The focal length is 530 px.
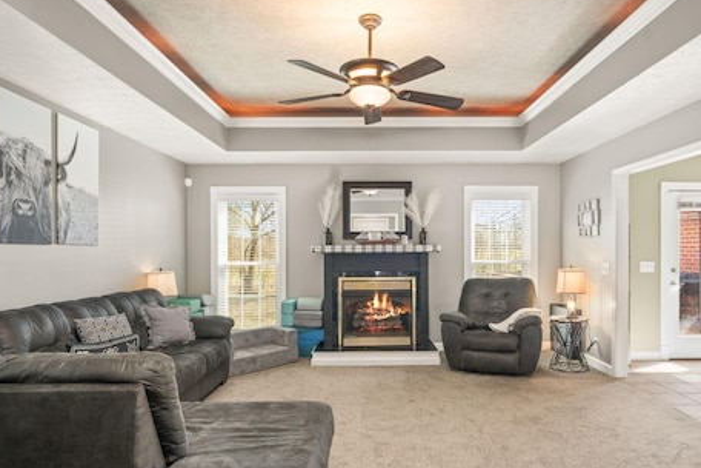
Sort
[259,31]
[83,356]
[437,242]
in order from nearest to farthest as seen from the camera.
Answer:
[83,356], [259,31], [437,242]

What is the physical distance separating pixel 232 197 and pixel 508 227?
372 centimetres

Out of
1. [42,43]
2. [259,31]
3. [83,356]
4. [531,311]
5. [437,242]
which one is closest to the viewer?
[83,356]

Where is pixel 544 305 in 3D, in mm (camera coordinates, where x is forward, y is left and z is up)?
(6919, -2627, -967)

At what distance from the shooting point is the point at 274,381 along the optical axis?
5.37m

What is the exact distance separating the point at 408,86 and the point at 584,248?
114 inches

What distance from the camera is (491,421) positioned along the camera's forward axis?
400cm

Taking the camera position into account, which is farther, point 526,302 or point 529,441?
point 526,302

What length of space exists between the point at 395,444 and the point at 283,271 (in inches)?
150

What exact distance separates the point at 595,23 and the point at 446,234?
364cm

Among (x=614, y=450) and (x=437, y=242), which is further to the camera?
(x=437, y=242)

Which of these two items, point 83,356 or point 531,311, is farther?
point 531,311

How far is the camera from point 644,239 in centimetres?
611

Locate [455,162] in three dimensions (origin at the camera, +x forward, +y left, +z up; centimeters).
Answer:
(684, -139, 93)

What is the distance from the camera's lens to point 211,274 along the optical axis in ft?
23.3

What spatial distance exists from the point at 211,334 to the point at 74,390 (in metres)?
3.30

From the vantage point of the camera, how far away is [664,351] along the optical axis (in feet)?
20.1

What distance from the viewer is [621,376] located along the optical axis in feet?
17.3

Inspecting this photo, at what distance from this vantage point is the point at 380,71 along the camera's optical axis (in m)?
3.51

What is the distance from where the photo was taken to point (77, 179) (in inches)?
183

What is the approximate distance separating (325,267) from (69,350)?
10.6 ft

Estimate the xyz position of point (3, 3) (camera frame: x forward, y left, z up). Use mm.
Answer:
(2627, 1644, 1092)

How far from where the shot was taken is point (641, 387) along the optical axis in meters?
4.93
